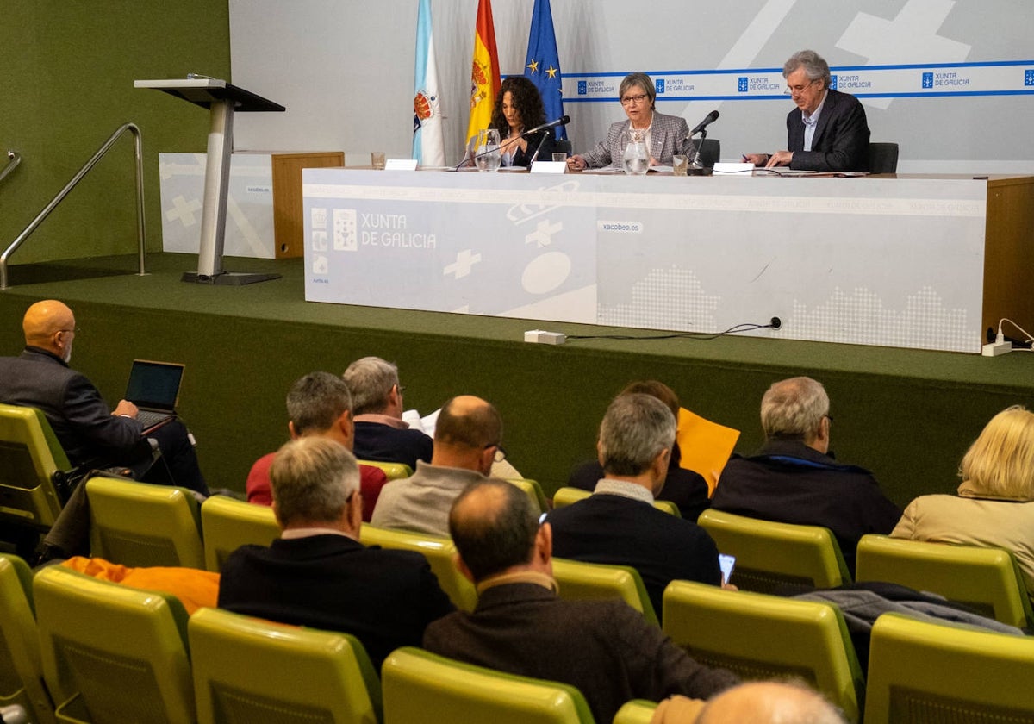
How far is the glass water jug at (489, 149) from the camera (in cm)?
542.6
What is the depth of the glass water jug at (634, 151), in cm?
511.7
